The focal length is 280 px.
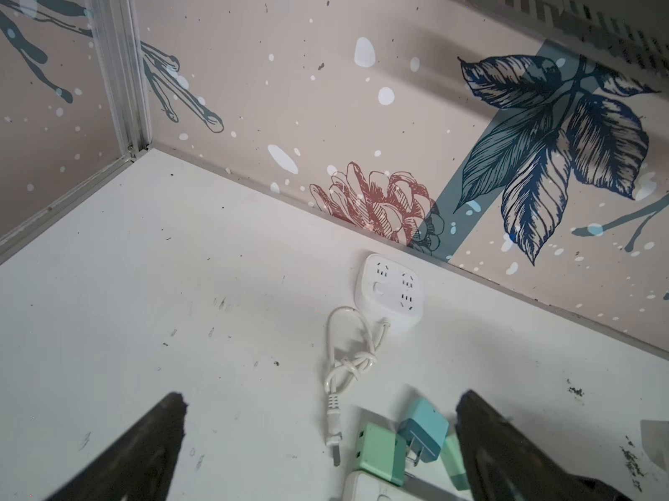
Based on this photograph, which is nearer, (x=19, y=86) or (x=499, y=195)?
(x=19, y=86)

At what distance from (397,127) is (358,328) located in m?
0.289

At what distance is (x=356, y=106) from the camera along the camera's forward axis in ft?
1.402

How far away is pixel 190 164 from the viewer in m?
0.482

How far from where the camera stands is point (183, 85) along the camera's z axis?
1.461 ft

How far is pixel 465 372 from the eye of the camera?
413mm

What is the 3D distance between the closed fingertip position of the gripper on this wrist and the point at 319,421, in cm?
24.9

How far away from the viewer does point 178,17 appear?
38.4 centimetres

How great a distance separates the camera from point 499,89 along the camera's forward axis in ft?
1.271

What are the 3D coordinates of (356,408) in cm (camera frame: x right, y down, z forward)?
(2.5, 17.0, 33.1)

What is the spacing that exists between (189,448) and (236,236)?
25.4cm

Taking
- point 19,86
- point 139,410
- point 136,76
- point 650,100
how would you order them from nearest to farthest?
point 139,410 < point 19,86 < point 650,100 < point 136,76

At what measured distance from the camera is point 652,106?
374 mm

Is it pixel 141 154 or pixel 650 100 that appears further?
pixel 141 154

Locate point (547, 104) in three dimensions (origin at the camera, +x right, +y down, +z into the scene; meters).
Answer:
(0.283, -0.184, 0.389)

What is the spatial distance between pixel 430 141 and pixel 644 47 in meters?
0.241

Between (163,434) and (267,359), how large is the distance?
261mm

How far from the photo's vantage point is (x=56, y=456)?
0.225 metres

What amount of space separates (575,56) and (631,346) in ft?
1.727

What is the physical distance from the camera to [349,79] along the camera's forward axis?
1.328 feet

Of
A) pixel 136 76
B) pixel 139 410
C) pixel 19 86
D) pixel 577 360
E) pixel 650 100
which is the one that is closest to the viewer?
pixel 139 410

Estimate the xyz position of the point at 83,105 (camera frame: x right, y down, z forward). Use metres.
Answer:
(-0.379, -0.204, 0.400)

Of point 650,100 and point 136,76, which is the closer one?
point 650,100

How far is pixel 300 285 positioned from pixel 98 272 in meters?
0.249

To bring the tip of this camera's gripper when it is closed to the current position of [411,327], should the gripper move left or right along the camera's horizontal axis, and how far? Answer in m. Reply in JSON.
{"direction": "right", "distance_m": 0.119}

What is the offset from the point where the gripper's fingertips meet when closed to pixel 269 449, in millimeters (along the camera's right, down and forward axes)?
(-58, 135, 185)

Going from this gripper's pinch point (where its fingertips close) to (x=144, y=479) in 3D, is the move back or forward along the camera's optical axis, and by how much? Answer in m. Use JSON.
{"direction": "back", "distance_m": 0.021}
